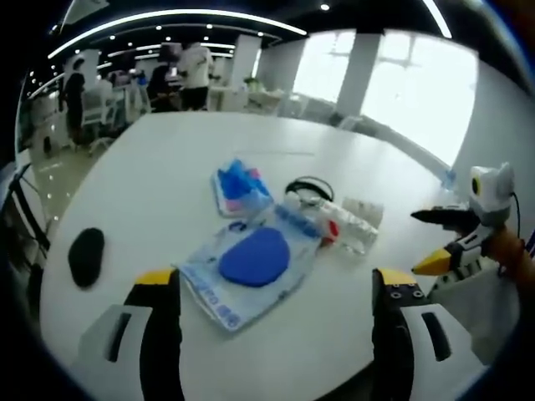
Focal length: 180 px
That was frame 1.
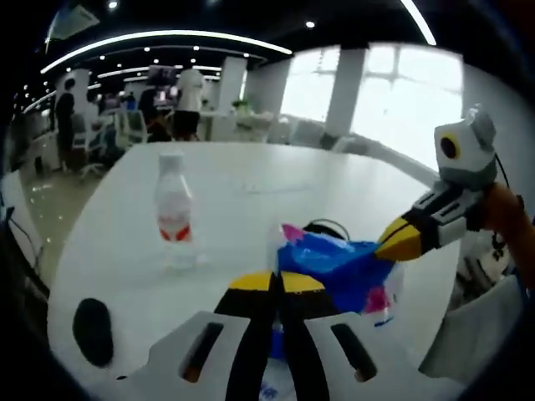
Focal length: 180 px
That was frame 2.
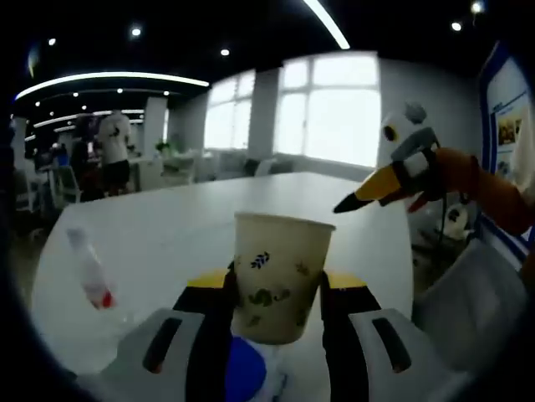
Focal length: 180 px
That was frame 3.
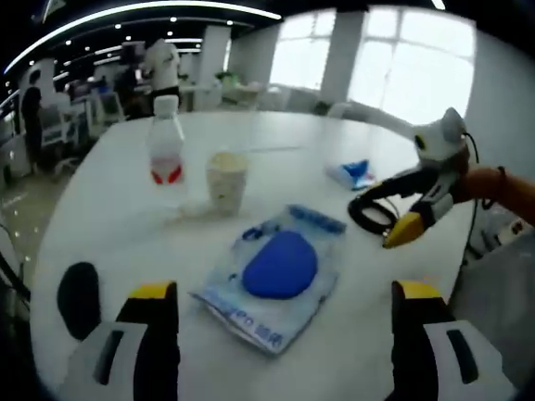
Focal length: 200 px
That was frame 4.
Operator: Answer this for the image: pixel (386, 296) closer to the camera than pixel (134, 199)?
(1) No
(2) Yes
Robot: (2) Yes
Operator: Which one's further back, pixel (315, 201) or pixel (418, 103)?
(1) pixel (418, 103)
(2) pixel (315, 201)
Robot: (1) pixel (418, 103)
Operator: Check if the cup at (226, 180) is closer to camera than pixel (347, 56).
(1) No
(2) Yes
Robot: (2) Yes
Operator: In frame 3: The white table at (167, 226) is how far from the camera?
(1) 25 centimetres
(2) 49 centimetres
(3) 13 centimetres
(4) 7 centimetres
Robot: (2) 49 centimetres
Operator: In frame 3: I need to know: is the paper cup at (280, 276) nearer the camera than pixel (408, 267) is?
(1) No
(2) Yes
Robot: (2) Yes
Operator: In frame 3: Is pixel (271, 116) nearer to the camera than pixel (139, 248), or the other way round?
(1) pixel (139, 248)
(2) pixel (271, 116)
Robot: (1) pixel (139, 248)
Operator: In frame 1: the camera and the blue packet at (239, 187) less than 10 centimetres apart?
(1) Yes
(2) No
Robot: (2) No
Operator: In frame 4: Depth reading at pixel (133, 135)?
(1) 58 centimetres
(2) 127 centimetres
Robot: (1) 58 centimetres
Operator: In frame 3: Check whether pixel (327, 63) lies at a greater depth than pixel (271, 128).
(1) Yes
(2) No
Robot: (2) No
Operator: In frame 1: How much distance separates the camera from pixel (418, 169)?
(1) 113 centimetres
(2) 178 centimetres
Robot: (1) 113 centimetres
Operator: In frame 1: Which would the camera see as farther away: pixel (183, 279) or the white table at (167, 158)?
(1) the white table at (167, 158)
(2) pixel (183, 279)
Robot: (1) the white table at (167, 158)
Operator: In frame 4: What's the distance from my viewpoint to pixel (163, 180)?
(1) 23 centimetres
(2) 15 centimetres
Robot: (1) 23 centimetres
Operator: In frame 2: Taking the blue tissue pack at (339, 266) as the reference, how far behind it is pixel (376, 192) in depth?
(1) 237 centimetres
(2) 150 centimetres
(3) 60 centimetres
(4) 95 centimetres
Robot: (3) 60 centimetres
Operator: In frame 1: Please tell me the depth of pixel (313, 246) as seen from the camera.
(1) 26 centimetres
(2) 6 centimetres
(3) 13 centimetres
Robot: (1) 26 centimetres
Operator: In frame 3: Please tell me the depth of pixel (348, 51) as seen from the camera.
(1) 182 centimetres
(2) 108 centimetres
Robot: (1) 182 centimetres
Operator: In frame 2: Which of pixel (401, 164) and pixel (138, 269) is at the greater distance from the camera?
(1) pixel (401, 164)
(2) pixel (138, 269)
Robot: (1) pixel (401, 164)
